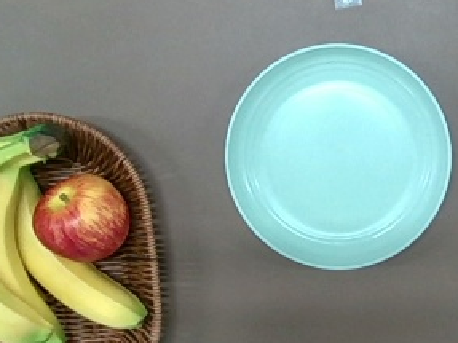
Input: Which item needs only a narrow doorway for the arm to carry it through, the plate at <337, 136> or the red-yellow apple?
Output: The red-yellow apple
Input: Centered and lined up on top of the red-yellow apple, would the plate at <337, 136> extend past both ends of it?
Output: Yes
